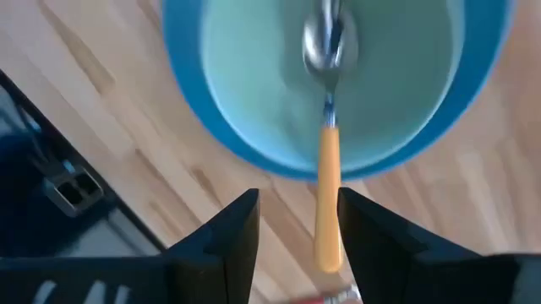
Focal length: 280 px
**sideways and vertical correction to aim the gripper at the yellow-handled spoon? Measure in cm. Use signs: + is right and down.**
2.9, -6.5

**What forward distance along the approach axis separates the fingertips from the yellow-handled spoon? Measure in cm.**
12.1

